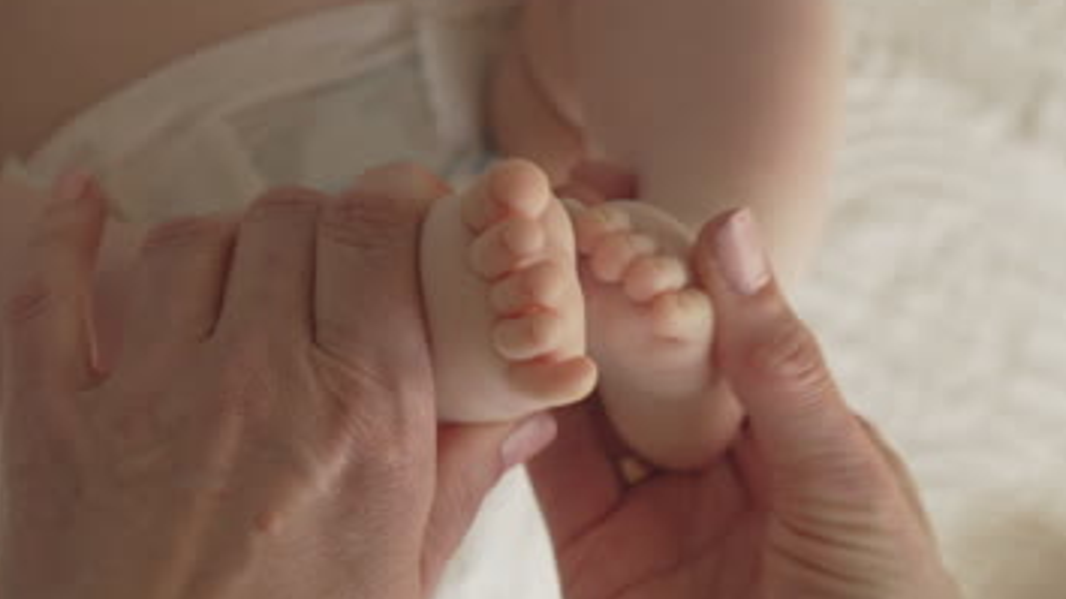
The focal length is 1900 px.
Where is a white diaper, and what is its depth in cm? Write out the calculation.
Position in the image: (296, 103)
Edge pixels: (13, 176), (507, 31)
Size in the image = sqrt((507 - 13)^2 + (176 - 31)^2) = 515 px
Real size ≈ 14.0 cm
Depth = focal length * real size / size in the image = 1900 * 14.0 / 515 = 51.7 cm
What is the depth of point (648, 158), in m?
0.47
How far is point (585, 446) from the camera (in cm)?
47.0
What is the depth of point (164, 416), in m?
0.37
